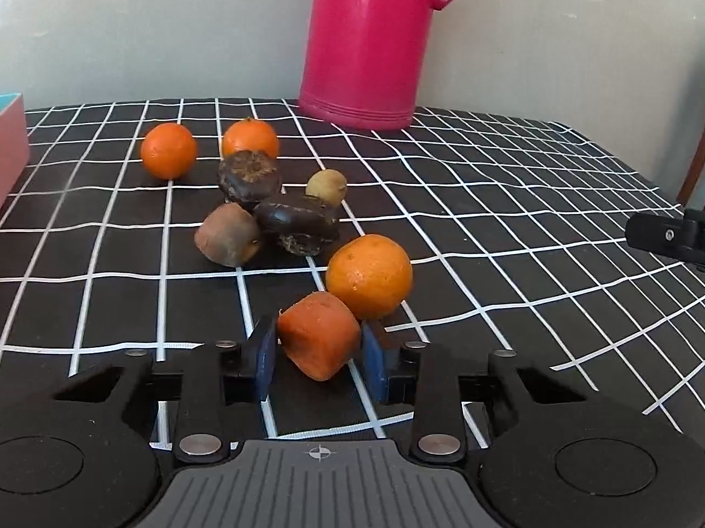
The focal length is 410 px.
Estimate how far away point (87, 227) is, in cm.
21.3
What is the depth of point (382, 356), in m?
0.10
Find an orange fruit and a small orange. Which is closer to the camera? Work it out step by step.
Orange fruit: pixel (370, 274), depth ≈ 16.8 cm
Small orange: pixel (249, 134), depth ≈ 27.7 cm
Compare the depths: 16.8 < 27.7
Closer to the camera: orange fruit
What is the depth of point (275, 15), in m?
0.43
